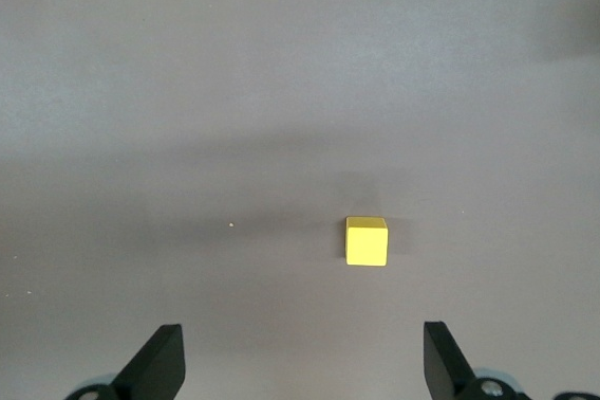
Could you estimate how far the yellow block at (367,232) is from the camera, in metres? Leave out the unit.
0.510
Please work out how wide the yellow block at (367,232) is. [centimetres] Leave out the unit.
5.1
